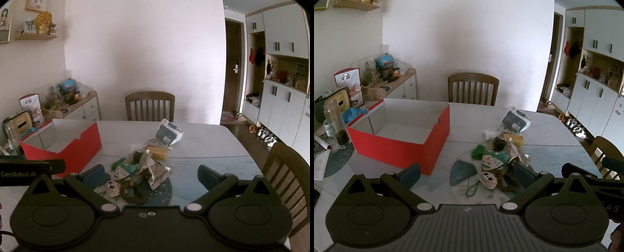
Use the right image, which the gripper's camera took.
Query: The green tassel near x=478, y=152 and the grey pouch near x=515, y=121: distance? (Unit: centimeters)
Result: Approximately 21.6 cm
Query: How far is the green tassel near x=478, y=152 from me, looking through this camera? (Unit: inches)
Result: Approximately 16.8 in
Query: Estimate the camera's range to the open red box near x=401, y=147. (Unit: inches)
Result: Approximately 11.8 in
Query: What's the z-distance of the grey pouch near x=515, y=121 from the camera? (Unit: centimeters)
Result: Approximately 54.0 cm
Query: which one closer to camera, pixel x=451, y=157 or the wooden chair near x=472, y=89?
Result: Pixel x=451, y=157
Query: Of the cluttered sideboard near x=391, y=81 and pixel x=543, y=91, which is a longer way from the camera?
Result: Pixel x=543, y=91
